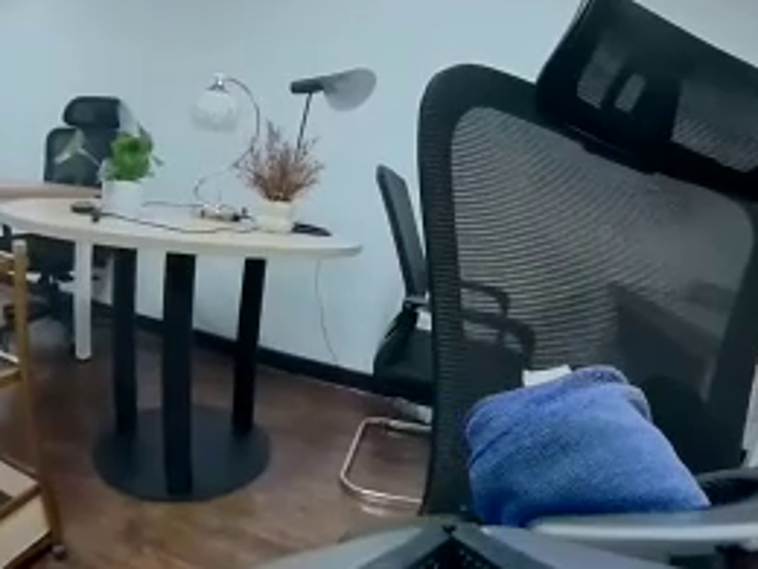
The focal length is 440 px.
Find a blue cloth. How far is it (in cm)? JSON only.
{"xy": [575, 447], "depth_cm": 15.7}
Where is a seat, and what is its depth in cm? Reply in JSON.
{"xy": [602, 208], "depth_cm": 42.5}
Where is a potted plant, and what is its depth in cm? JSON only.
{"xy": [278, 167], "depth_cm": 102.6}
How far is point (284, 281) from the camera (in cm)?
193.9
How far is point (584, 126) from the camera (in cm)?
39.8
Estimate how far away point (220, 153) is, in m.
1.834
